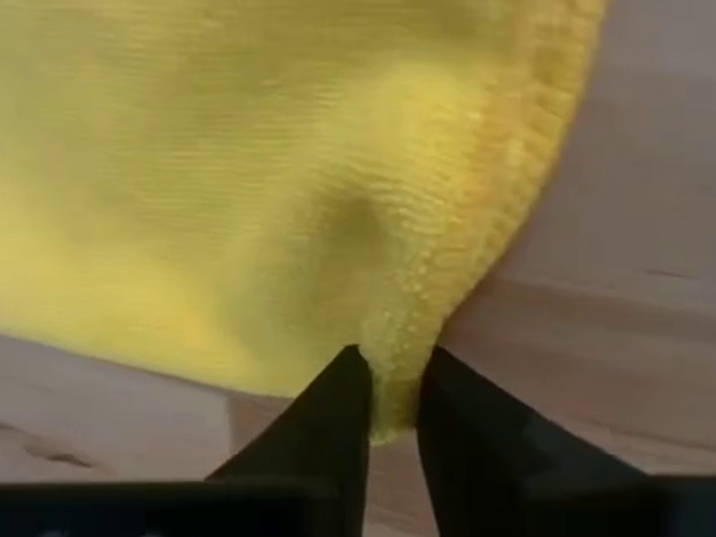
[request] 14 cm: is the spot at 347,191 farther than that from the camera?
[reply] No.
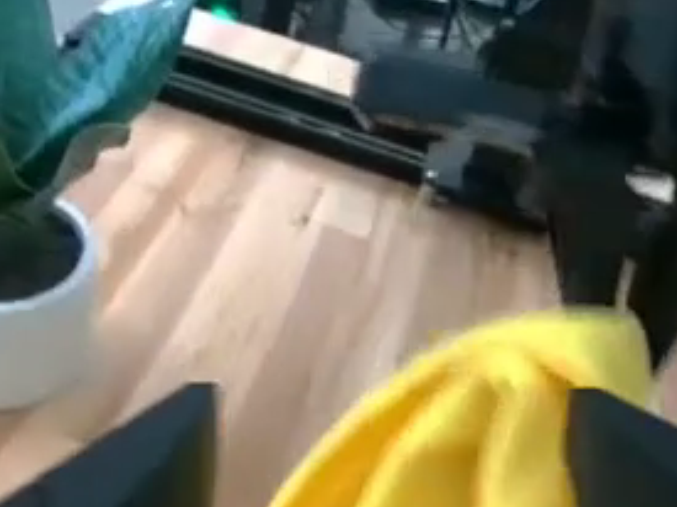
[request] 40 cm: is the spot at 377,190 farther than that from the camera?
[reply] Yes.
